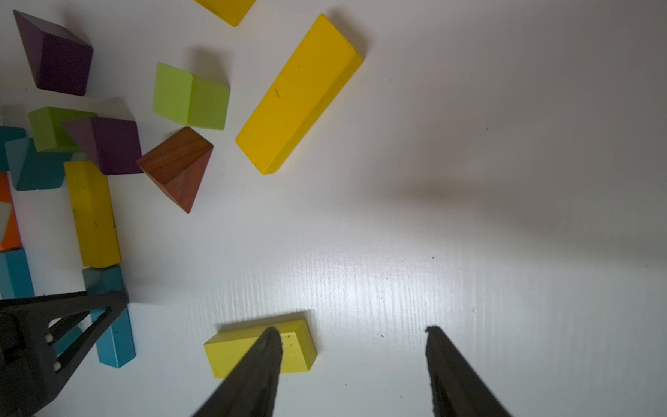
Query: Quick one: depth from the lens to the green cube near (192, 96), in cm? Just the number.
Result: 15.9
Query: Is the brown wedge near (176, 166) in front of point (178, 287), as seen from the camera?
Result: Yes.
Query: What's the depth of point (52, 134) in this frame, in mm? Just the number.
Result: 210
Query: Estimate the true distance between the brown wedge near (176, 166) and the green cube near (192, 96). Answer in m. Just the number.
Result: 0.049
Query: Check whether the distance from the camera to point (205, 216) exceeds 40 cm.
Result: No.
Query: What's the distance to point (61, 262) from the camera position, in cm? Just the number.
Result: 28.3
